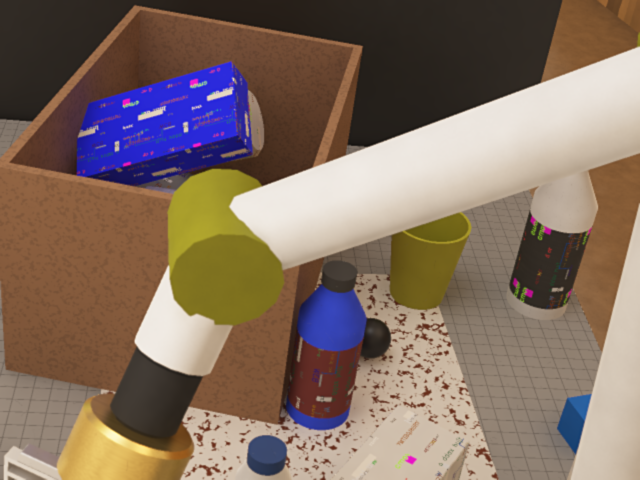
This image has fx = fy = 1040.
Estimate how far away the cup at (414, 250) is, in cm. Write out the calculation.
True size ≈ 7.3 cm
Endpoints: (391, 241), (454, 268)
Size in the image = √((454 - 391)² + (268 - 241)²) = 69 px
Distance = focal length × true size / size in the image = 1040 × 7.3 / 69 = 110.0 cm
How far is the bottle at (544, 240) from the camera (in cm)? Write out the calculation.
True size ≈ 6.5 cm
Endpoints: (523, 234), (583, 251)
Size in the image = √((583 - 523)² + (251 - 234)²) = 62 px
Distance = focal length × true size / size in the image = 1040 × 6.5 / 62 = 109.0 cm
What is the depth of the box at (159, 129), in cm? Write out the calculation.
True size ≈ 17.4 cm
Endpoints: (77, 152), (248, 106)
Size in the image = √((248 - 77)² + (152 - 106)²) = 177 px
Distance = focal length × true size / size in the image = 1040 × 17.4 / 177 = 102.2 cm
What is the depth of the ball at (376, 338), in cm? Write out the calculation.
True size ≈ 3.8 cm
Endpoints: (373, 358), (380, 320)
Size in the image = √((380 - 373)² + (358 - 320)²) = 39 px
Distance = focal length × true size / size in the image = 1040 × 3.8 / 39 = 101.3 cm
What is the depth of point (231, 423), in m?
0.950
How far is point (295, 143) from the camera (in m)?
1.219
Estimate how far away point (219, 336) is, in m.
0.579
